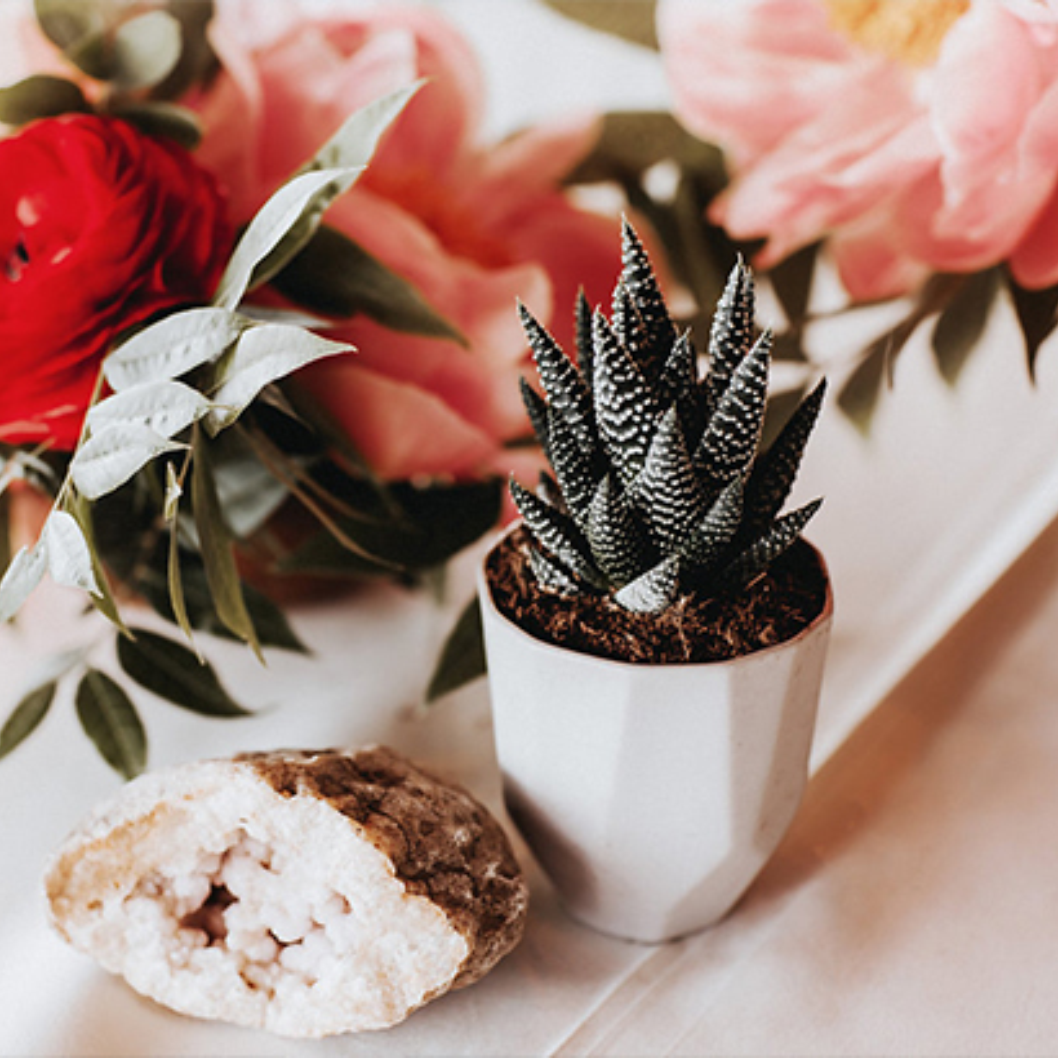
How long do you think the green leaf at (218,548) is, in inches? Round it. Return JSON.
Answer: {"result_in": 2}
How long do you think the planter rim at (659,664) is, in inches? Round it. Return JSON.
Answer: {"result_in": 3}
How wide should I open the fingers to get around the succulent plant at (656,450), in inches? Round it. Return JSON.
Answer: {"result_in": 2}
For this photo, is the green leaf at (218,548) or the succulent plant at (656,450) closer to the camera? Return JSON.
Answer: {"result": "succulent plant"}
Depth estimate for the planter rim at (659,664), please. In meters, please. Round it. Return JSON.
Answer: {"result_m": 0.41}
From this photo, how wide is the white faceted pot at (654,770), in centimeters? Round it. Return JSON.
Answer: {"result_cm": 6}
